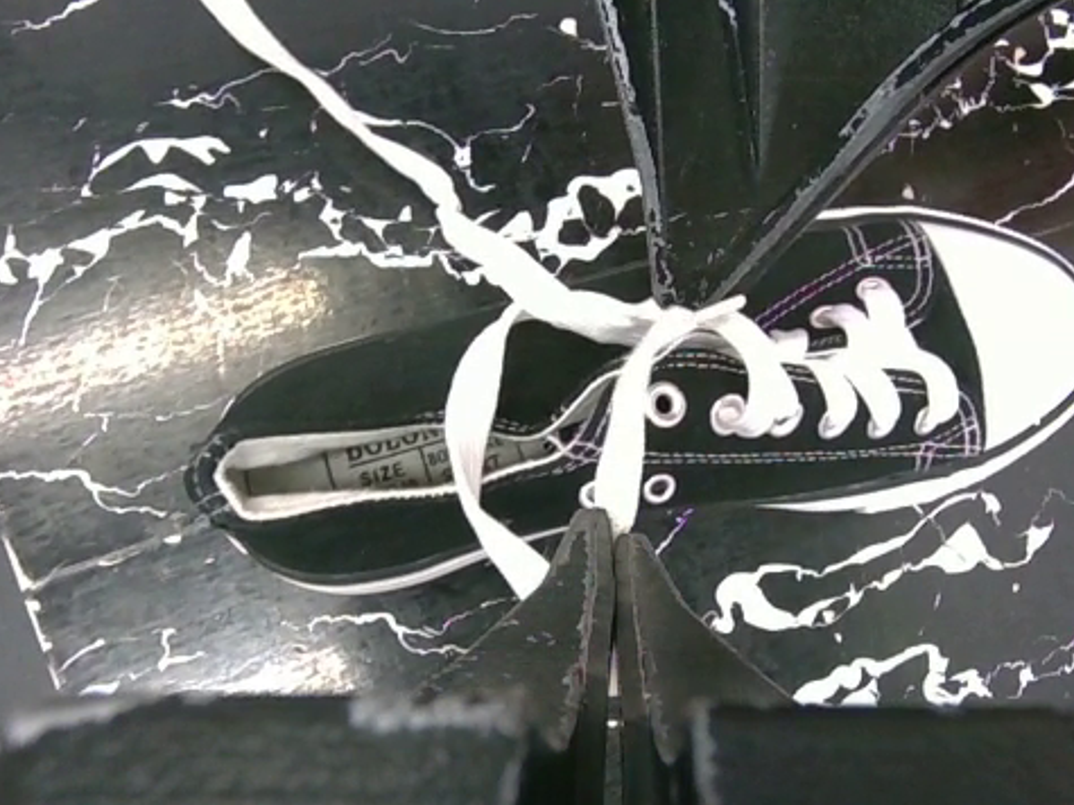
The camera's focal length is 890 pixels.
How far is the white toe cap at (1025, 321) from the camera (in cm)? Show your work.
True span: about 6.1 cm
Edges: (1000, 229), (1055, 427)
Apparent span = sqrt((1055 - 1000)^2 + (427 - 229)^2) = 205 px
Distance from the camera = focal length * true span / apparent span = 890 * 6.1 / 205 = 26.5 cm
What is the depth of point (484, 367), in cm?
19.3
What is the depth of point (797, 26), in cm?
14.8
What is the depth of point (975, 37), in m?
0.134
